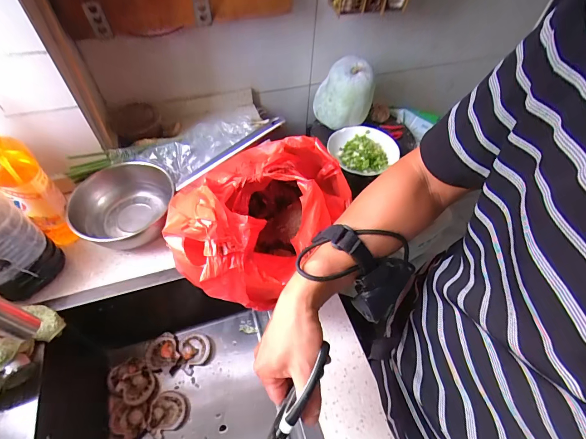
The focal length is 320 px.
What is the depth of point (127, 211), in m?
0.579
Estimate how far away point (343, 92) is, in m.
0.817
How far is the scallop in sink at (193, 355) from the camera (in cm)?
70.9
